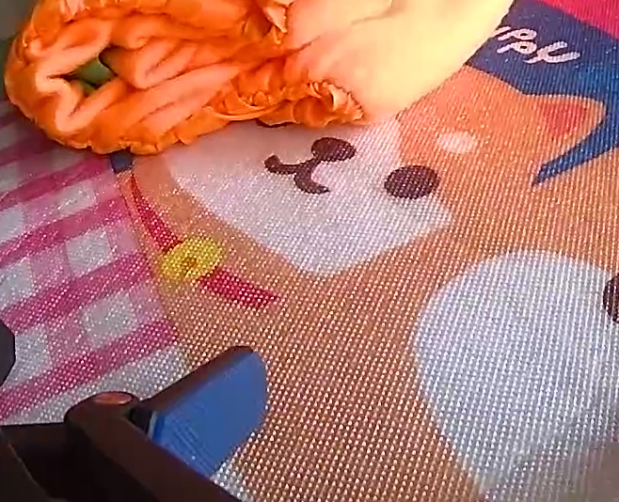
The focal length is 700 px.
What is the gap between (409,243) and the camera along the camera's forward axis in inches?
7.58

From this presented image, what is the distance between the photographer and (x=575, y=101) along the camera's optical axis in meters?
0.230

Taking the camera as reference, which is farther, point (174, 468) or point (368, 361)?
point (368, 361)

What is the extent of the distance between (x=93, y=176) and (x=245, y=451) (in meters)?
0.129

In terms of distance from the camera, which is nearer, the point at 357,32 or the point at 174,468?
the point at 174,468

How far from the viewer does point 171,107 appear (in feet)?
0.773

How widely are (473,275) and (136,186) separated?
0.388 ft

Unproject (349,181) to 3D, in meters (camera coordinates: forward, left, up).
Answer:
(0.217, -0.012, 0.021)

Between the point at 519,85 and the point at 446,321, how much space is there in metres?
0.115

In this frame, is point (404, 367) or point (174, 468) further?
point (404, 367)

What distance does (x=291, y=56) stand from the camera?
22.0cm

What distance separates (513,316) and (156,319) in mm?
93

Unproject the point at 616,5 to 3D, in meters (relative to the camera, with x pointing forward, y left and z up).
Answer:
(0.274, -0.132, 0.109)

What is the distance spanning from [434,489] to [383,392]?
28 millimetres

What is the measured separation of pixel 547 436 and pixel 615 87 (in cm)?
14.8

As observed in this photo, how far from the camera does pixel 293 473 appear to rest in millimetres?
147

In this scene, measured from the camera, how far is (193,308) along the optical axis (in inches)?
7.40

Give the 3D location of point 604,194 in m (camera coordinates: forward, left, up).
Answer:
(0.193, -0.086, 0.016)

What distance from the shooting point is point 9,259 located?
0.215 metres

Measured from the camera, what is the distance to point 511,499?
0.132 m

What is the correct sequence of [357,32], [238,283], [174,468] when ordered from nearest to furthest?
[174,468]
[238,283]
[357,32]

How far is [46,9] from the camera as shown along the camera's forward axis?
0.213 meters

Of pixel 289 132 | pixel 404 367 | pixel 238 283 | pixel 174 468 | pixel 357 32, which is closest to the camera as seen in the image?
pixel 174 468
